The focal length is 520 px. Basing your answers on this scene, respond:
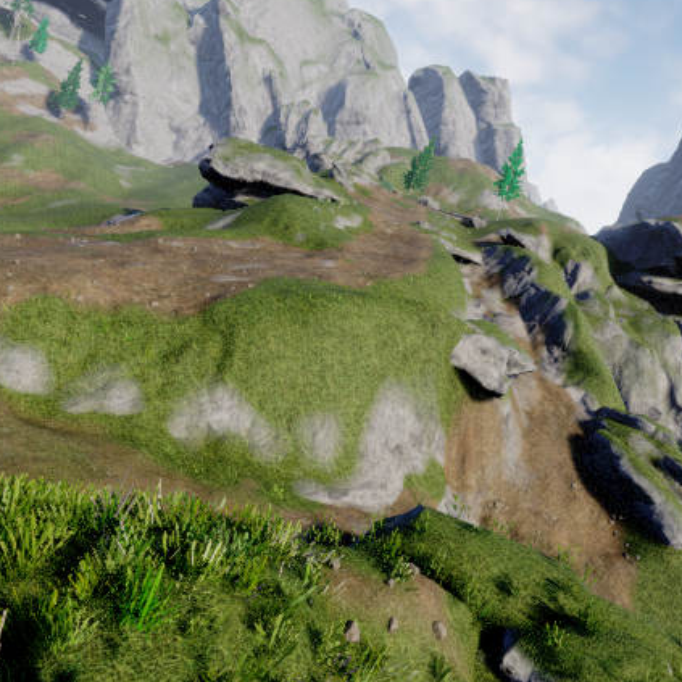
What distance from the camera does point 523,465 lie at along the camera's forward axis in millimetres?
25778

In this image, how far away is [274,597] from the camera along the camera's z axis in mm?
9188

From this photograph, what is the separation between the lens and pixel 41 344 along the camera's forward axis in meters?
19.2

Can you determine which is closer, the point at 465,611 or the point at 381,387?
the point at 465,611

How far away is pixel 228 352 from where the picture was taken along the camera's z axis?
21.2 meters

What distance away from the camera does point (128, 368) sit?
20.0 metres

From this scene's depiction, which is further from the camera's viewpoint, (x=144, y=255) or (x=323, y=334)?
(x=144, y=255)

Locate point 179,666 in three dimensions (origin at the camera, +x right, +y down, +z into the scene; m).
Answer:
(-1.96, 4.03, 7.45)

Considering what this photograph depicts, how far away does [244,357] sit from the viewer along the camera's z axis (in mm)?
21172

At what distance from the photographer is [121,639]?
7421mm

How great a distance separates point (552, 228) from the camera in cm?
5806

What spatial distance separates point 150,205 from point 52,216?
13249 millimetres

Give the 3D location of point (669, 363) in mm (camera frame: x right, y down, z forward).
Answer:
(30130, 2046, 44622)

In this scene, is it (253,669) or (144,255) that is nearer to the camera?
(253,669)

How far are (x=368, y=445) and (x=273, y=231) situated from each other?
65.7ft

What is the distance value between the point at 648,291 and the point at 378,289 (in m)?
39.6

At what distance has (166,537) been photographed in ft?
31.1

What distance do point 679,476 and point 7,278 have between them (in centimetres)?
3032

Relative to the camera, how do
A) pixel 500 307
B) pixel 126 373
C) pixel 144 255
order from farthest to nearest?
pixel 500 307 > pixel 144 255 > pixel 126 373

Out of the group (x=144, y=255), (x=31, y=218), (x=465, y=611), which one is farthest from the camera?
(x=31, y=218)

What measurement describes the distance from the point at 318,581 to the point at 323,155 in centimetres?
6801

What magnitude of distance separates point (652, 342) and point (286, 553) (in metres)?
46.0

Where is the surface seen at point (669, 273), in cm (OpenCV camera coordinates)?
(3586, -734, 5189)
